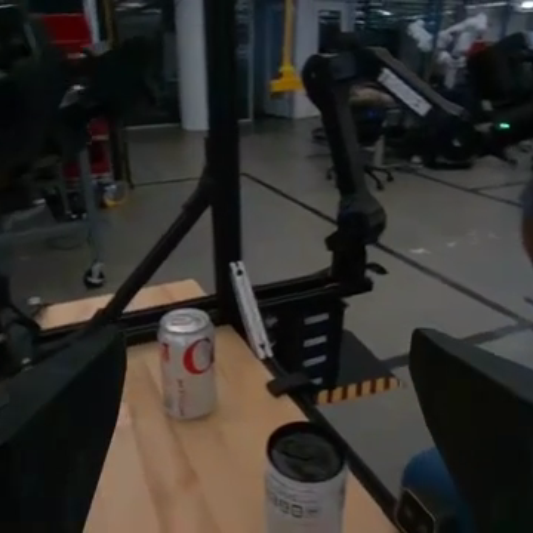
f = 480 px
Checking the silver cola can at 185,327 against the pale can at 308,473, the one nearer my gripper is the pale can.
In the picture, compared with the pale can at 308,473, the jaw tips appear higher.
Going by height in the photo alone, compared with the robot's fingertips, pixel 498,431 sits lower.
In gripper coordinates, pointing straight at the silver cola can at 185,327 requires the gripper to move down.
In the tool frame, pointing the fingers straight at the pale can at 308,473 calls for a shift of 3.5 cm right and 17.2 cm down.
